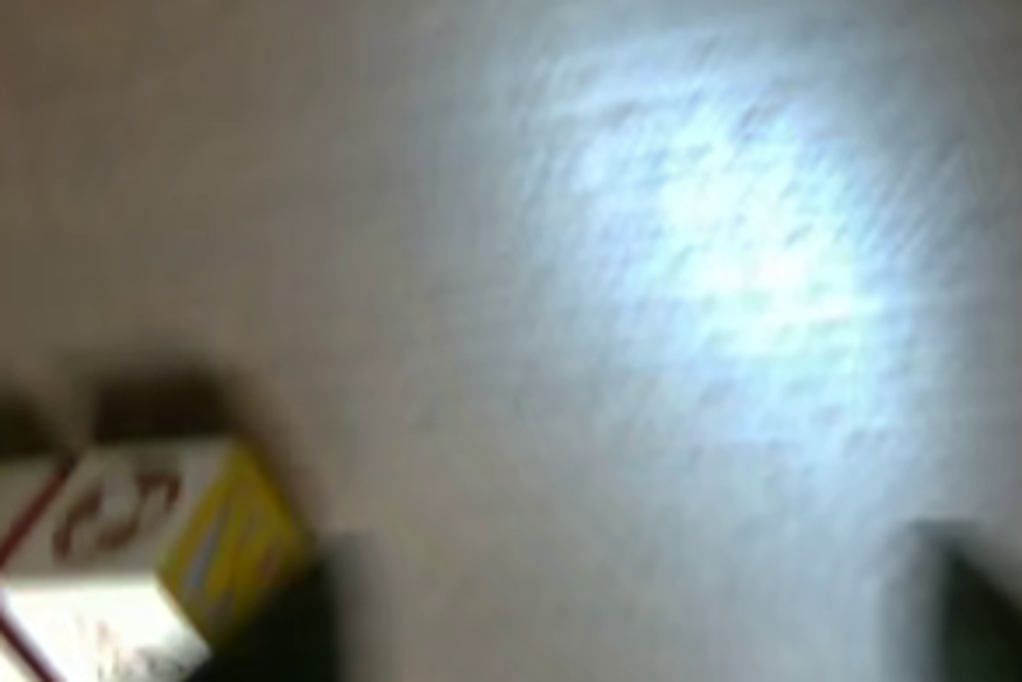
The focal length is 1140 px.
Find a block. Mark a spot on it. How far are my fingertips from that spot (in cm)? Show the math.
Where the fingertips would meet: pixel (613, 622), depth ≈ 9.5 cm
Block: pixel (148, 561), depth ≈ 16.5 cm
Ahead = object depth - fingertip depth = 16.5 - 9.5 = 7.0 cm
Right of the fingertips ≈ -6.8 cm
Down from the fingertips ≈ 1.7 cm
Distance = √(ahead² + right² + down²) = √(7.0² + (-6.8)² + 1.7²) = 9.9 cm
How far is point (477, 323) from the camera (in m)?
0.163
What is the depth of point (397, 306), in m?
0.164
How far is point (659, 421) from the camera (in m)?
0.167
